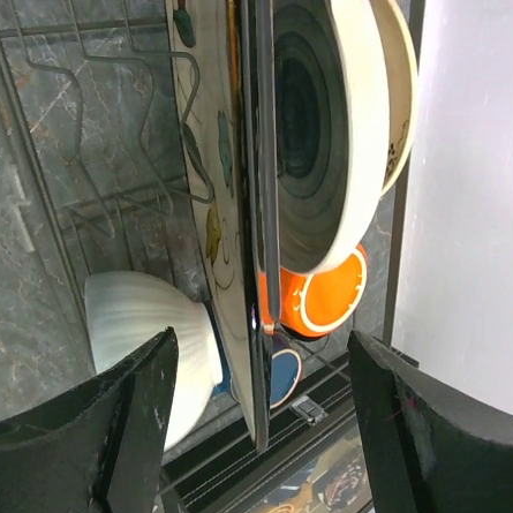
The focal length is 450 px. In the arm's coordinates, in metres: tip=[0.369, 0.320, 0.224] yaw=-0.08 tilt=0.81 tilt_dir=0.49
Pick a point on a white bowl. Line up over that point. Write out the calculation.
White bowl: at (129, 306)
Where the gripper would land: (48, 204)
Gap right in the image ≈ 0.004 m
Gap up in the image ≈ -0.037 m
Image right, in the arm's axes = (cos(yaw), sin(yaw)) = (cos(-0.08), sin(-0.08)) = (0.997, -0.080)
Image up, in the arm's axes = (-sin(yaw), cos(yaw)) = (0.080, 0.997)
Move = gap right · image right + gap up · image up = 0.004 · (0.997, -0.080) + (-0.037) · (0.080, 0.997) = (0.001, -0.037) m
Target = tip + move = (0.369, 0.320) + (0.001, -0.037) = (0.370, 0.283) m
Distance to move = √(0.001² + (-0.037)²) = 0.037 m
Lined up before moving (within 0.02 m)? 0.037 ≥ 0.02, so no
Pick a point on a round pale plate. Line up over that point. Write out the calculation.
Round pale plate: at (391, 22)
Where the gripper would land: (48, 204)
Gap right in the image ≈ 0.154 m
Gap up in the image ≈ 0.101 m
Image right, in the arm's axes = (cos(yaw), sin(yaw)) = (cos(-0.08), sin(-0.08)) = (0.997, -0.080)
Image up, in the arm's axes = (-sin(yaw), cos(yaw)) = (0.080, 0.997)
Move = gap right · image right + gap up · image up = 0.154 · (0.997, -0.080) + 0.101 · (0.080, 0.997) = (0.162, 0.088) m
Target = tip + move = (0.369, 0.320) + (0.162, 0.088) = (0.531, 0.408) m
Distance to move = √(0.162² + 0.088²) = 0.184 m
Lined up before moving (within 0.02 m)? 0.184 ≥ 0.02, so no
